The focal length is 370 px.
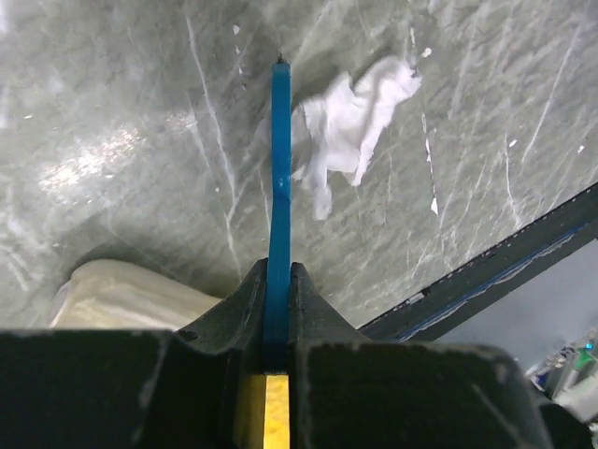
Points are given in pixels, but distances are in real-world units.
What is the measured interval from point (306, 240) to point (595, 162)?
0.34 meters

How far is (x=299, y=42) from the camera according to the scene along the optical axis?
0.20 meters

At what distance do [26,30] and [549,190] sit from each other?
458 mm

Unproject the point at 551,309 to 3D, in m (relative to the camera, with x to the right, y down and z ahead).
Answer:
(0.417, 0.135, 0.594)

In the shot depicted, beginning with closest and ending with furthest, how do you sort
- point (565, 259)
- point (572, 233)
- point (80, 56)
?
point (80, 56) < point (572, 233) < point (565, 259)

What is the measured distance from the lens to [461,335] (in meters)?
0.51

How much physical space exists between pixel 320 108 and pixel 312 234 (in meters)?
0.10

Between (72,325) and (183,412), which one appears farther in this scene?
(72,325)

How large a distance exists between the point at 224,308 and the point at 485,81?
0.27 meters

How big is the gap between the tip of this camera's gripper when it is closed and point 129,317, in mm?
106

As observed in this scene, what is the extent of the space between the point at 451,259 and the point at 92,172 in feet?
1.14

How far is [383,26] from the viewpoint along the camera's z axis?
0.715 ft

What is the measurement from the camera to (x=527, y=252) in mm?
448

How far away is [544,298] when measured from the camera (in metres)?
0.56

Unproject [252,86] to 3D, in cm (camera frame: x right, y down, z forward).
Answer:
(-2.6, -8.1, 21.0)

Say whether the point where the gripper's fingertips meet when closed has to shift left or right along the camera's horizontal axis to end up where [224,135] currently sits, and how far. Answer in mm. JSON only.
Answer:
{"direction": "left", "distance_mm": 38}

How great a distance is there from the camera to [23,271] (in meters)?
0.22

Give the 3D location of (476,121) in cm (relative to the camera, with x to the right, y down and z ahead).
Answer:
(14.4, -8.5, 29.2)

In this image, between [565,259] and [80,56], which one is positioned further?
[565,259]

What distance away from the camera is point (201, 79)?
0.646 ft

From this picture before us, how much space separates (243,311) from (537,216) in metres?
0.43

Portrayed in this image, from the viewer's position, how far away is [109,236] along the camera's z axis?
22.9 centimetres

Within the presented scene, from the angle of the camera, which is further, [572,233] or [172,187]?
[572,233]

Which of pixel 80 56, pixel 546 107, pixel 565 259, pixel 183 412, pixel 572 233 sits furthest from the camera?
pixel 565 259

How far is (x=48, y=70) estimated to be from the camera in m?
0.17

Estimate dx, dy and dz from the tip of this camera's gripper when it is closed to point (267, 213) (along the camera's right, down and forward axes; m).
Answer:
(-0.016, -0.027, 0.117)

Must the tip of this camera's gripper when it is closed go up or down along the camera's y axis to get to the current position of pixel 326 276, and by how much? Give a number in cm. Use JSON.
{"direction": "down", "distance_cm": 2.7}
